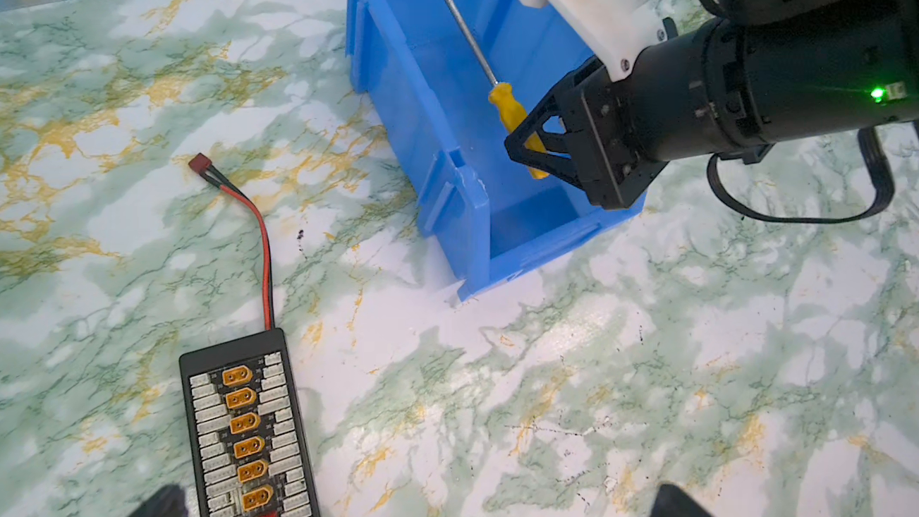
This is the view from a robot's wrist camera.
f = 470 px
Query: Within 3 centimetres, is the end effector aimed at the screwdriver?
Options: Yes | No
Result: No
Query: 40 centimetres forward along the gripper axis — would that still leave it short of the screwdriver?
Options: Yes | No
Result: No
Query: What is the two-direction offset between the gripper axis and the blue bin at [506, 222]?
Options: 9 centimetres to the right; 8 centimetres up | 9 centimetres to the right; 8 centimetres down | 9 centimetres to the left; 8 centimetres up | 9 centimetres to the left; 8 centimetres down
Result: 9 centimetres to the right; 8 centimetres down
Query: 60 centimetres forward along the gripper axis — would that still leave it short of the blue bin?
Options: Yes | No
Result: No
